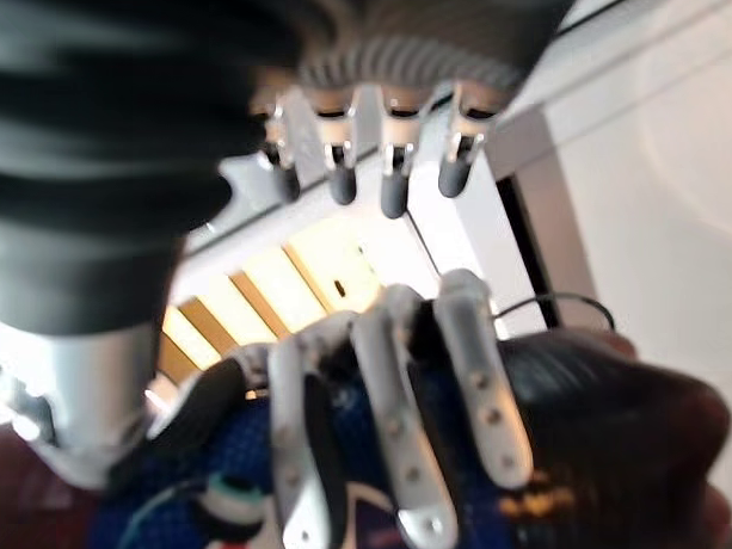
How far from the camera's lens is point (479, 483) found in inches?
3.25

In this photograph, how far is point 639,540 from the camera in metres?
0.08

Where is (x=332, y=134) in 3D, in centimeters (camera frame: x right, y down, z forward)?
(-1.4, -5.7, 15.6)

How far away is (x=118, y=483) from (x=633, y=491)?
0.375ft

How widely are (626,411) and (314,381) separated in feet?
0.24

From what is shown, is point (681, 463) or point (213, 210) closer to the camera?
point (213, 210)

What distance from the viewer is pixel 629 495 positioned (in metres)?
0.08

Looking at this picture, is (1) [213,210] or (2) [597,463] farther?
(2) [597,463]

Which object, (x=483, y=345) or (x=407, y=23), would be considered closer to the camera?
(x=407, y=23)

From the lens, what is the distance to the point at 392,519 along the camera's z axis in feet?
0.25

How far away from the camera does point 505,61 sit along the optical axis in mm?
77

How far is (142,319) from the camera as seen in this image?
0.228ft

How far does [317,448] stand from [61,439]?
0.177 feet

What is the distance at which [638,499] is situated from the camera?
83mm

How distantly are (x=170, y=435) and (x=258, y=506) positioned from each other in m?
0.03

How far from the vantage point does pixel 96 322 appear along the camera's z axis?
64mm

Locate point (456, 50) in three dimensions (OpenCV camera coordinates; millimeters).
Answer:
(16, -41, 72)

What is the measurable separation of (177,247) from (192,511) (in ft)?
0.19

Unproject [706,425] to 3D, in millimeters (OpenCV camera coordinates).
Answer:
(77, 34, 88)

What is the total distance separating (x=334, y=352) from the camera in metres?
0.10

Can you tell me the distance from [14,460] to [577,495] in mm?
127
